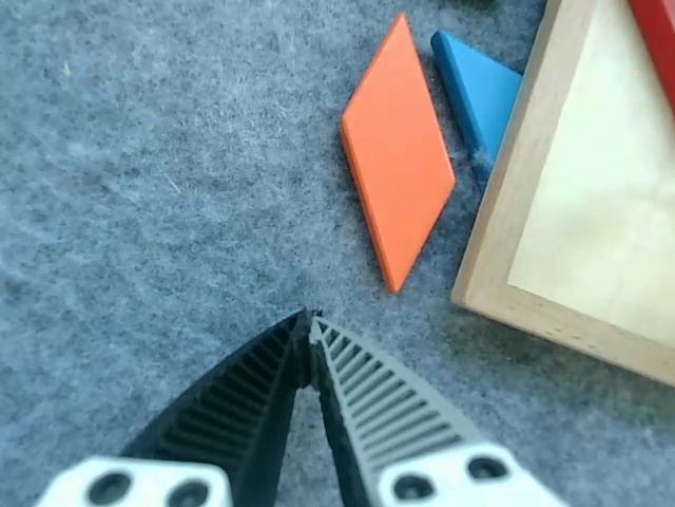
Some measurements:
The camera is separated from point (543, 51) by 12.6 centimeters.
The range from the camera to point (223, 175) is 12.9 centimeters.
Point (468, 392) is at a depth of 13.5 centimeters.
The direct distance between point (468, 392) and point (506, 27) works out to 10.5 centimeters.
